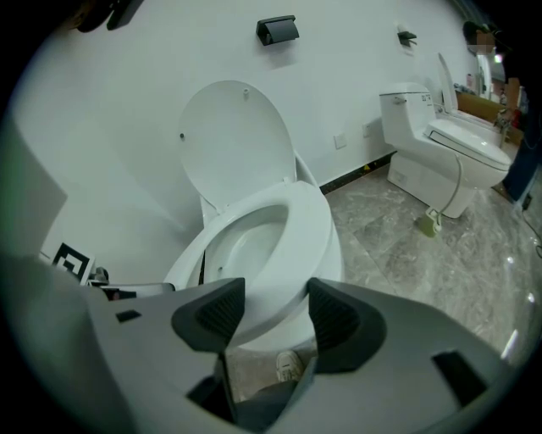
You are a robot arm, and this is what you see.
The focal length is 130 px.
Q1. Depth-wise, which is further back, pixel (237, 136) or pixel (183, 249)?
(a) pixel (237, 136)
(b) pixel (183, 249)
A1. (b)

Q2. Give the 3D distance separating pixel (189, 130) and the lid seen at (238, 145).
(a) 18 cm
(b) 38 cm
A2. (a)

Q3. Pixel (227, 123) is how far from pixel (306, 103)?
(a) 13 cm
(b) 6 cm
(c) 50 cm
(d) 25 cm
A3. (c)

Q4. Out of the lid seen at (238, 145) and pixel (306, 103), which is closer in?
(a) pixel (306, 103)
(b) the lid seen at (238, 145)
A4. (b)

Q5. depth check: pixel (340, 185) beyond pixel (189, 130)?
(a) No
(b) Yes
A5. (b)

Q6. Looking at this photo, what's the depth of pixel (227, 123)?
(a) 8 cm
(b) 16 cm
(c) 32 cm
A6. (c)

